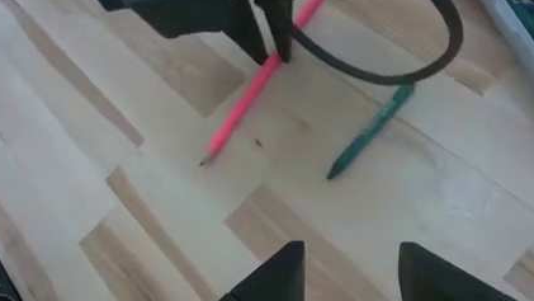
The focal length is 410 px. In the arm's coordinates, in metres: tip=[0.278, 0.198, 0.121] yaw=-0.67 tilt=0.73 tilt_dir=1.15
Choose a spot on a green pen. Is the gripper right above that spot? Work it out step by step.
Green pen: pixel (369, 127)
Going straight down, the gripper lands at: (384, 298)
Gap right in the image ~ -0.003 m
Gap up in the image ~ 0.112 m
Image right, in the arm's axes = (cos(yaw), sin(yaw)) = (cos(-0.67), sin(-0.67)) = (0.784, -0.621)
Image up, in the arm's axes = (-sin(yaw), cos(yaw)) = (0.621, 0.784)
Move = gap right * image right + gap up * image up = -0.003 * (0.784, -0.621) + 0.112 * (0.621, 0.784) = (0.067, 0.090) m
Target = tip + move = (0.278, 0.198) + (0.067, 0.090) = (0.345, 0.288) m
Distance to move = sqrt(0.067**2 + 0.090**2) = 0.112 m
Lined up (within 0.02 m)? 0.112 >= 0.02, so no
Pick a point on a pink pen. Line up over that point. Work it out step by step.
Pink pen: pixel (242, 103)
Going straight down, the gripper lands at: (384, 298)
Gap right in the image ~ -0.097 m
Gap up in the image ~ 0.143 m
Image right, in the arm's axes = (cos(yaw), sin(yaw)) = (cos(-0.67), sin(-0.67)) = (0.784, -0.621)
Image up, in the arm's axes = (-sin(yaw), cos(yaw)) = (0.621, 0.784)
Move = gap right * image right + gap up * image up = -0.097 * (0.784, -0.621) + 0.143 * (0.621, 0.784) = (0.013, 0.172) m
Target = tip + move = (0.278, 0.198) + (0.013, 0.172) = (0.291, 0.370) m
Distance to move = sqrt(0.013**2 + 0.172**2) = 0.172 m
Lined up before moving (within 0.02 m)? 0.172 >= 0.02, so no
